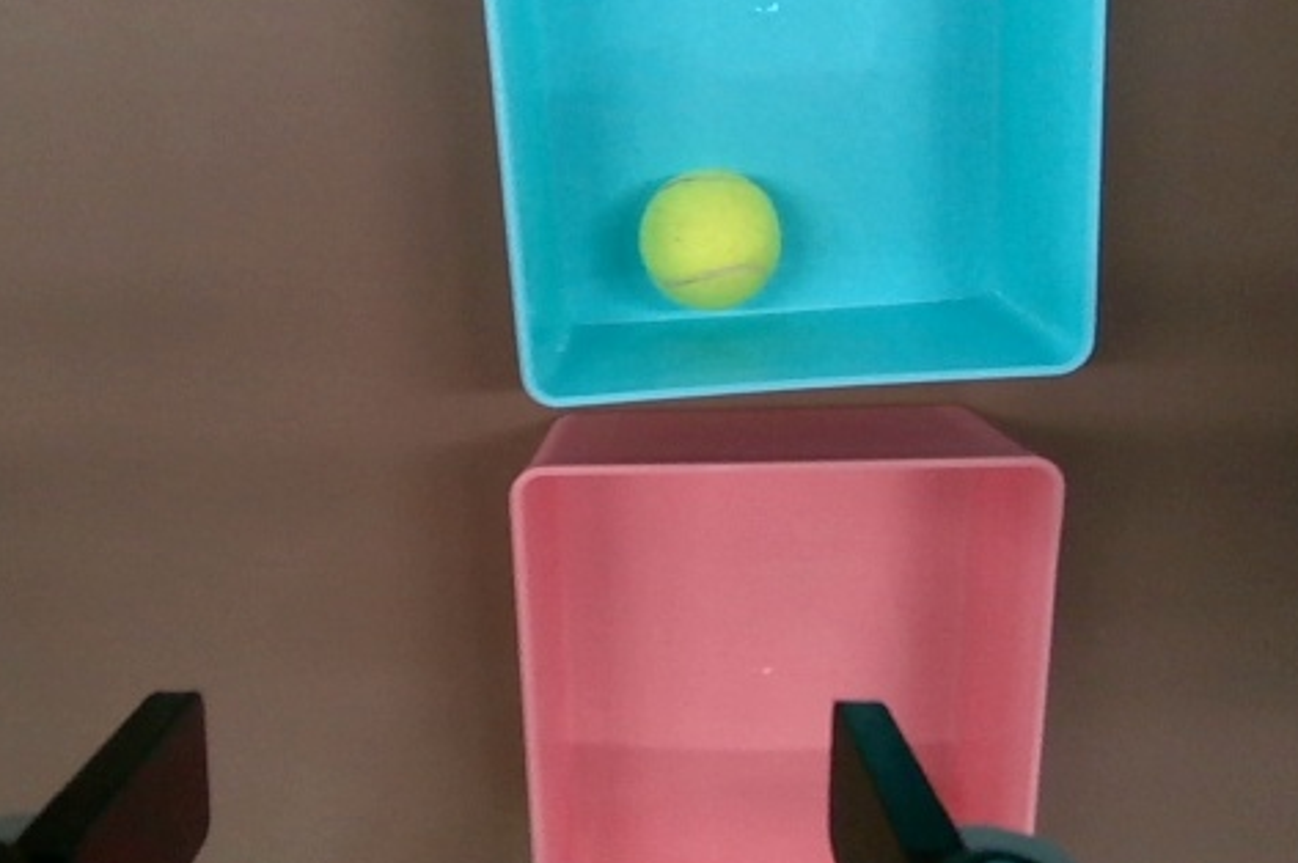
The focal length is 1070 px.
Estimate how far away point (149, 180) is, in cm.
54.2
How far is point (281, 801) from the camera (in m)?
0.63
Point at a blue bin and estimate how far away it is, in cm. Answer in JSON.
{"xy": [496, 34], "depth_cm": 42.5}
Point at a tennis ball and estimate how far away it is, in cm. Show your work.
Location: (705, 240)
Edges: (639, 240), (779, 240)
Size in the image = 779 − 639 = 140 px
Actual size ≈ 6.5 cm
Distance = focal length × actual size / size in the image = 1070 × 6.5 / 140 = 49.7 cm
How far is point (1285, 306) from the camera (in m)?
0.53
